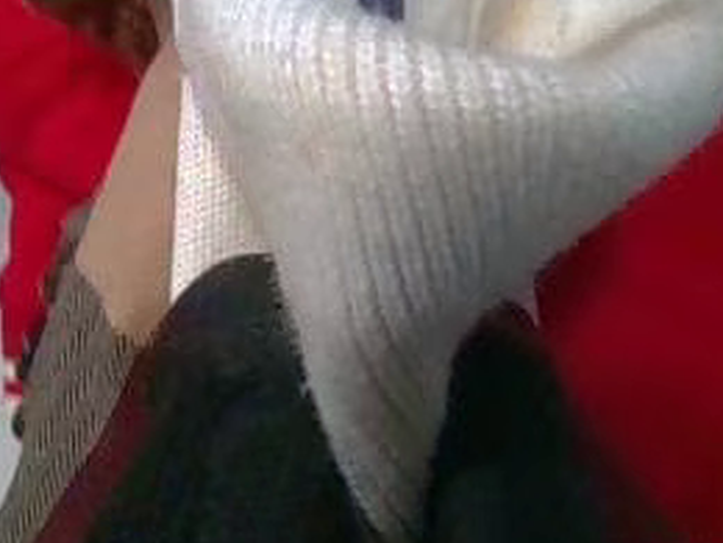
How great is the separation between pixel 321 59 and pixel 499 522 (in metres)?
0.026

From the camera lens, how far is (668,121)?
0.066m

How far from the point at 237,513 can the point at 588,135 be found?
0.027 meters

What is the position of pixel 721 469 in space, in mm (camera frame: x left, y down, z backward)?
(-41, 23, -136)

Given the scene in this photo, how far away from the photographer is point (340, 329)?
6.2 centimetres

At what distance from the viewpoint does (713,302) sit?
5.40 inches

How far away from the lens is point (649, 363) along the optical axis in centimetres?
13.9

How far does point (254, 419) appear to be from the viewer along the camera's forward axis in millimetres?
60

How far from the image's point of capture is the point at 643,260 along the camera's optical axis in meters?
0.140

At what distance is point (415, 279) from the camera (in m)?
0.062

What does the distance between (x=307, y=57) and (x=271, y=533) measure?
0.025 m

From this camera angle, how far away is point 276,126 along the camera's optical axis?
62mm

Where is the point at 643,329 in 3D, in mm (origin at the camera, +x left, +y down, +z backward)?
(-34, 7, -140)

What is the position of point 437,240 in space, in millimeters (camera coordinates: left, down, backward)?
(-4, -2, -61)

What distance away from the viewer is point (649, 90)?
65mm
